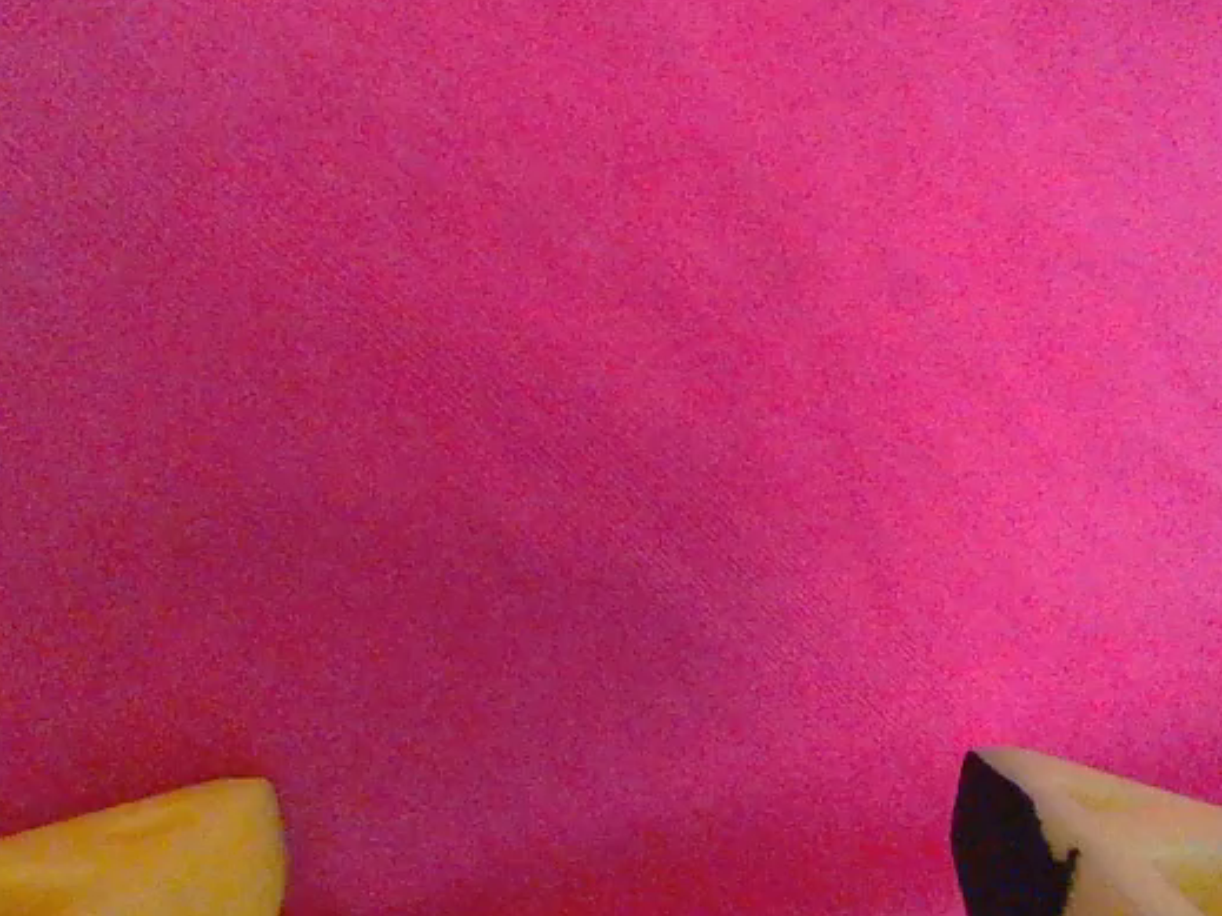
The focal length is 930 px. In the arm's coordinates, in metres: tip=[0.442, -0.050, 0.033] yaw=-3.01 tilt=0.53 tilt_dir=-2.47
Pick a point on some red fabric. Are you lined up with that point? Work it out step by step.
Red fabric: pixel (575, 382)
Where the gripper would land: (551, 729)
Gap right in the image ≈ 0.004 m
Gap up in the image ≈ 0.040 m
Image right, in the arm's axes = (cos(yaw), sin(yaw)) = (cos(-3.01), sin(-3.01)) = (-0.991, -0.131)
Image up, in the arm's axes = (-sin(yaw), cos(yaw)) = (0.131, -0.991)
Move = gap right × image right + gap up × image up = 0.004 × (-0.991, -0.131) + 0.040 × (0.131, -0.991) = (0.001, -0.040) m
New position = tip + move = (0.442, -0.050) + (0.001, -0.040) = (0.443, -0.090) m
Distance to move = √(0.001² + (-0.040)²) = 0.040 m
Lined up (within 0.02 m)? 0.040 ≥ 0.02, so no
